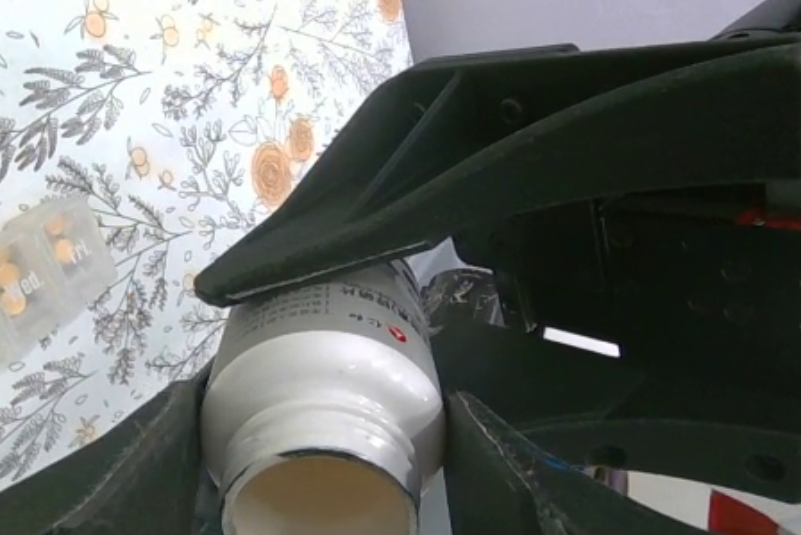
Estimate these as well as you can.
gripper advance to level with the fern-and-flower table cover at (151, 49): 0.232 meters
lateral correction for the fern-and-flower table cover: left
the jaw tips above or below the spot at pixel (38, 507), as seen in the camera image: above
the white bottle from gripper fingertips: 0.029 meters
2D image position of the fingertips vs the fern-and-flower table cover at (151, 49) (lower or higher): lower
